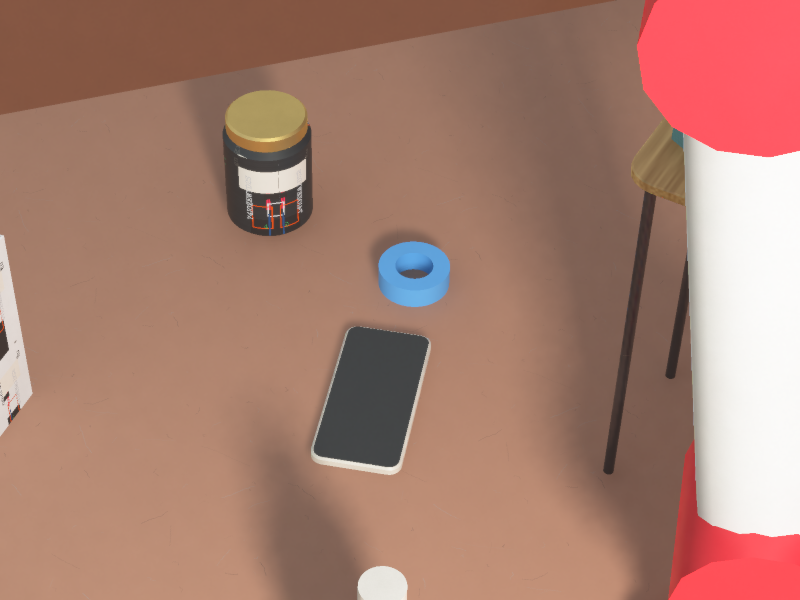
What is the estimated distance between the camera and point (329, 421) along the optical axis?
139.8cm

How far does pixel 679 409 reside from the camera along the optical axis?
4.676 feet

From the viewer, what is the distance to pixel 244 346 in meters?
1.466

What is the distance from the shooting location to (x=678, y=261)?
154.9 cm

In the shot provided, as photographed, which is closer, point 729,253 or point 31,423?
point 729,253

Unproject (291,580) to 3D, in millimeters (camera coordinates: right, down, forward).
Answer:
(-78, 202, 1298)

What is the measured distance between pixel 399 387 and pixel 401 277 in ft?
0.380

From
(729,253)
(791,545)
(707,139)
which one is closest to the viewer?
(707,139)

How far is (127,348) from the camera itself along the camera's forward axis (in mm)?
1462

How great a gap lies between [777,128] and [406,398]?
2.096 ft

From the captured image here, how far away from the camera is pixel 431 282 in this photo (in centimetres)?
149.7

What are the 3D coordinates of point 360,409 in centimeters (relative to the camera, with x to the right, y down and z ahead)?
(-3.1, 8.6, 140.8)

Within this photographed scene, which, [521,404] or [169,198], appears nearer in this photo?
[521,404]

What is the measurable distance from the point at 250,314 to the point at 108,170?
22.9cm

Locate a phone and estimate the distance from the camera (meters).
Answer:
[371, 401], 1.414 meters

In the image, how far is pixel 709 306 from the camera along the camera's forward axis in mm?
941

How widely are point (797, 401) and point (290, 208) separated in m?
0.663

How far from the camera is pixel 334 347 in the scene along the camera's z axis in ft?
4.814
